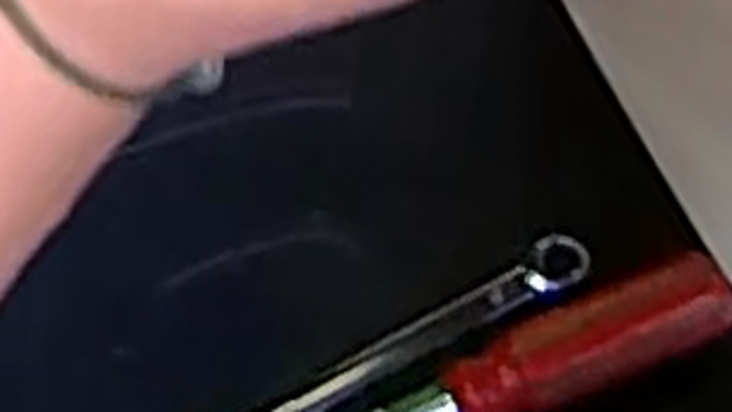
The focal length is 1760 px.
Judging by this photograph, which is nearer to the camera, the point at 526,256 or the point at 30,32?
the point at 30,32

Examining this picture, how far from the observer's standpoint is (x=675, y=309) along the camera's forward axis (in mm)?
488

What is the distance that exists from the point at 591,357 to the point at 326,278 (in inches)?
3.42

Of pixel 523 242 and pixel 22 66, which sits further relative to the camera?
pixel 523 242

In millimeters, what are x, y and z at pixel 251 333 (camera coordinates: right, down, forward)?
(-33, 38, 520)

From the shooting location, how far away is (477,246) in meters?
0.526

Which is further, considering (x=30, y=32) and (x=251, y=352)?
(x=251, y=352)

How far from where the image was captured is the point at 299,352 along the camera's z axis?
0.516 meters

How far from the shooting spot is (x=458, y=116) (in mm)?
546

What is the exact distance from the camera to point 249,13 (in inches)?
9.49

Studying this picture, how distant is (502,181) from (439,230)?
2.4 centimetres

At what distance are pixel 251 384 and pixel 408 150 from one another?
0.089 metres

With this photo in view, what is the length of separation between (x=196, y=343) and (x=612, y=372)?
12.2 cm

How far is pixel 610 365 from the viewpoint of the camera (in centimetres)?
49.2

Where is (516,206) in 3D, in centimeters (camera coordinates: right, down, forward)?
(4.5, 0.0, 52.8)

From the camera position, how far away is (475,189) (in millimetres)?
535

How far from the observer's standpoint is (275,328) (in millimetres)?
520

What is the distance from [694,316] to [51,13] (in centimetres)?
28.5

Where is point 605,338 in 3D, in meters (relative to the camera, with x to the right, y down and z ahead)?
(0.067, 0.037, 0.488)

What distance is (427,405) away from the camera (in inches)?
18.98
